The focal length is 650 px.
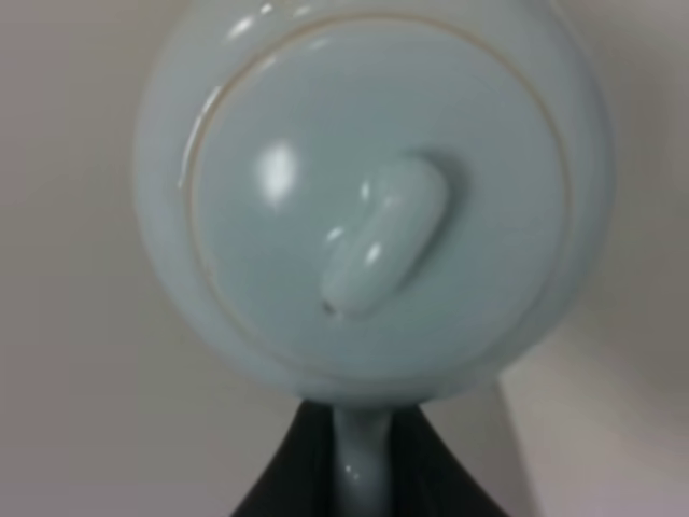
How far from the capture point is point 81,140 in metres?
0.268

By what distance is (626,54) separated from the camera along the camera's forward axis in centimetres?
19.1

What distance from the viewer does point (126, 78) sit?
10.46 inches

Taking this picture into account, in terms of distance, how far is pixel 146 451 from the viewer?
0.281 metres

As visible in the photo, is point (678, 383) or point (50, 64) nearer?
point (678, 383)

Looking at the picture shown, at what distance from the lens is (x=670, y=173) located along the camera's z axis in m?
0.191

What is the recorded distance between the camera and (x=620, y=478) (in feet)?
0.779

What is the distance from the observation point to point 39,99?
26.7 cm

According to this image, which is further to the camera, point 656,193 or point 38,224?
point 38,224

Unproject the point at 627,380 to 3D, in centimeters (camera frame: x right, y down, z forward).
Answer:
(9.6, 4.2, 22.4)

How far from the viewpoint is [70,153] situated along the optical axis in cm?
26.8

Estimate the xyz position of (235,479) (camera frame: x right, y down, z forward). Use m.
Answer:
(-0.047, 0.097, 0.285)

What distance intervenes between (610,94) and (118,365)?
0.214m

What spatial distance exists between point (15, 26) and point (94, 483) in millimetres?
191

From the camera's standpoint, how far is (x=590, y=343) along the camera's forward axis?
0.767 feet

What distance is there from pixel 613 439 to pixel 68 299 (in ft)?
0.718

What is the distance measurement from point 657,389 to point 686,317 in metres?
0.029

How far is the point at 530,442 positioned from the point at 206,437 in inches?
5.39

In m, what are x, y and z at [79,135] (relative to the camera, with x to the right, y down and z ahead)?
(-0.107, -0.049, 0.268)

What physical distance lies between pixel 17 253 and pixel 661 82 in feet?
0.797

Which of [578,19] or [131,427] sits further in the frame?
[131,427]
